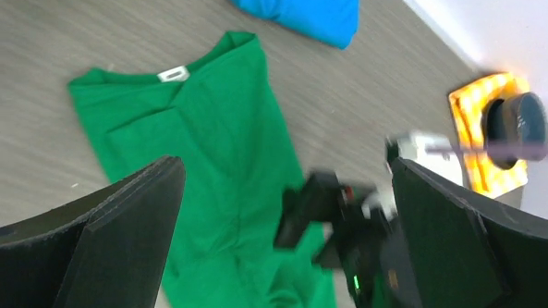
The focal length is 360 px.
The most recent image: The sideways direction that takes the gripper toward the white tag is left.
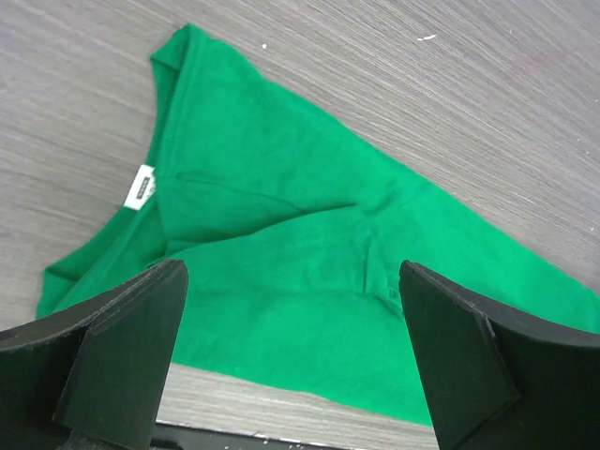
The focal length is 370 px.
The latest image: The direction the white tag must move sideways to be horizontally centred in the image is right.
